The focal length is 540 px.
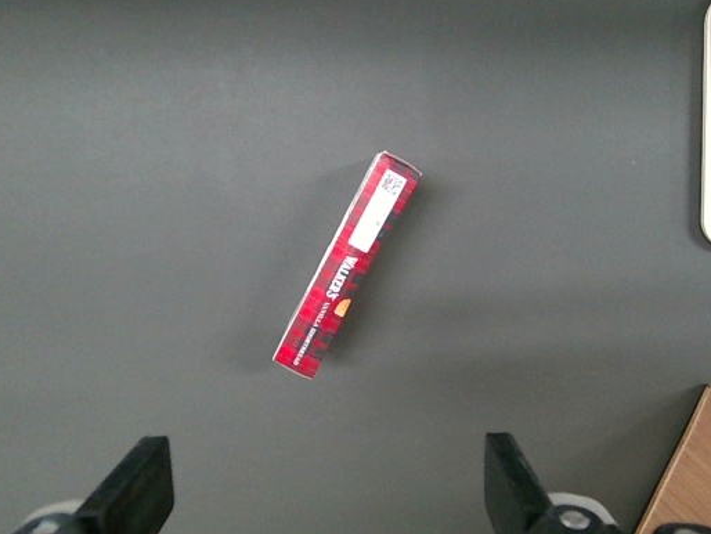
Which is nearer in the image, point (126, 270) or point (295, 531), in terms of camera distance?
point (126, 270)

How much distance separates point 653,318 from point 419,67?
1.187ft

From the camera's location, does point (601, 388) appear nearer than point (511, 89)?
No

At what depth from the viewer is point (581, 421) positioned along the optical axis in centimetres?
58.5

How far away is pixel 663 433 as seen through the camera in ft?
1.92

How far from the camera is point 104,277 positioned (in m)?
0.56

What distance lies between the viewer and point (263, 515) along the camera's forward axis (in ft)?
1.98

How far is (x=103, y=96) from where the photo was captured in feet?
1.77

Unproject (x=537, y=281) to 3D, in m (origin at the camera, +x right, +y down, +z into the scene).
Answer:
(0.192, 0.015, 0.561)

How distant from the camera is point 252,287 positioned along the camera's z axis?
566mm

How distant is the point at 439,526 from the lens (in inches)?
23.87

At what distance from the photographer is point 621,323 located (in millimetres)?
567

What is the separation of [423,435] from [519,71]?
0.40 meters

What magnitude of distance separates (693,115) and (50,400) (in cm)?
74.1

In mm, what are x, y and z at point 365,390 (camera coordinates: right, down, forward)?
(11, 134, 581)

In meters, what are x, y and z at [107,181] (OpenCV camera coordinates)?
(-0.253, -0.087, 0.550)

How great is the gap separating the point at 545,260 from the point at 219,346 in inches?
14.05

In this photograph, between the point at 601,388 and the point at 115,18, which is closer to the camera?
the point at 115,18

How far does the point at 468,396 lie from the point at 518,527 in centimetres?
49.1

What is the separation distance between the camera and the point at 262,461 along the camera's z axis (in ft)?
1.95

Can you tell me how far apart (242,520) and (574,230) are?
0.48 meters
